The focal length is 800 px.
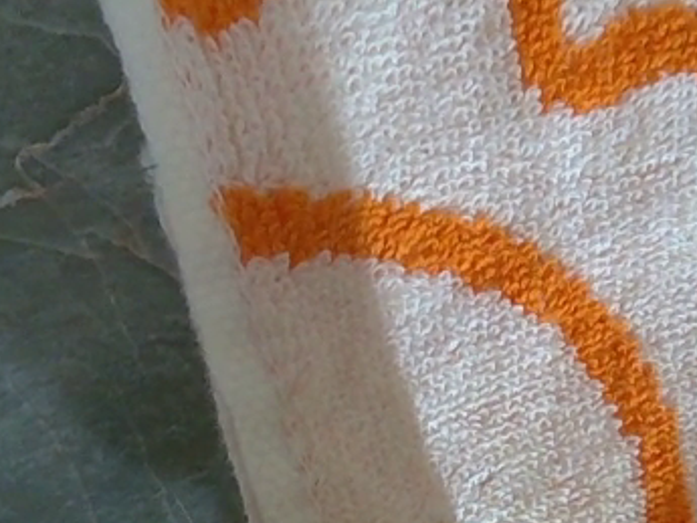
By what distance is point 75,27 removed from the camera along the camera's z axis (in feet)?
0.339

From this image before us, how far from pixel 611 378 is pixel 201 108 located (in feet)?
0.195

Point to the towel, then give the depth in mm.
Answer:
(611, 235), 97 mm

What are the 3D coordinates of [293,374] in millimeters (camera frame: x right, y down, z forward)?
(-6, 13, 89)

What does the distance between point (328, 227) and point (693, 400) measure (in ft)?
0.170

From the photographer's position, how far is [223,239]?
0.294 ft

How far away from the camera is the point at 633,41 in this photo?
0.095 meters

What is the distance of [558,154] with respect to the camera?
96 mm

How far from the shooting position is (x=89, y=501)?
0.109m

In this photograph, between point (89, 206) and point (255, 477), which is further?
point (89, 206)

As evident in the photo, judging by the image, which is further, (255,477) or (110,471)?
(110,471)

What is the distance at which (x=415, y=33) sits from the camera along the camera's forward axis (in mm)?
93

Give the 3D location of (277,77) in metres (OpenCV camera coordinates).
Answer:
(-0.008, -0.020, 0.090)

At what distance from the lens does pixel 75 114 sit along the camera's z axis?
0.104 m

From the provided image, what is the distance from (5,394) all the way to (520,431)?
2.67 inches

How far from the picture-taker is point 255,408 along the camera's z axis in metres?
0.087

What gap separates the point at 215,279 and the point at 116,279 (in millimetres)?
24
